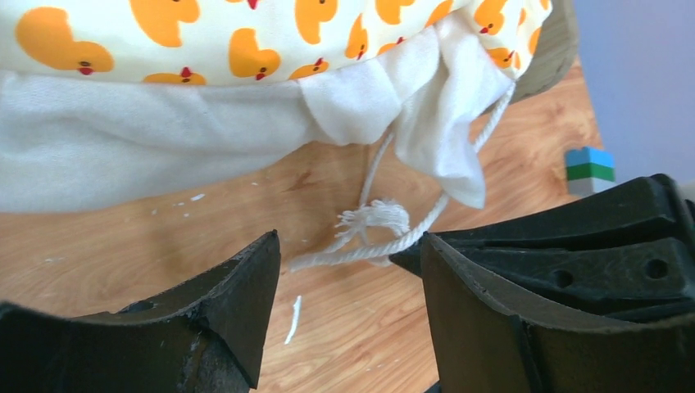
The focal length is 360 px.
- Who's closer to the camera, the spot at pixel 254,24 or the spot at pixel 543,167?
1. the spot at pixel 254,24 2. the spot at pixel 543,167
- 1.
- The spot at pixel 679,188 vs the spot at pixel 464,318, which is nearer the lens?
1. the spot at pixel 679,188 2. the spot at pixel 464,318
- 2.
- Is the spot at pixel 268,115 nearer to the camera than the spot at pixel 175,137, or the other way round?
1. the spot at pixel 268,115 2. the spot at pixel 175,137
- 2.
- Give me the depth of the spot at pixel 358,91.
1. 0.140 meters 2. 1.006 meters 3. 0.270 meters 4. 0.521 meters
- 1.
- Tell me how far it is between the spot at pixel 464,318 and the spot at pixel 175,137.
1. 0.172 meters 2. 0.299 meters 3. 0.099 meters 4. 0.519 meters
- 3.
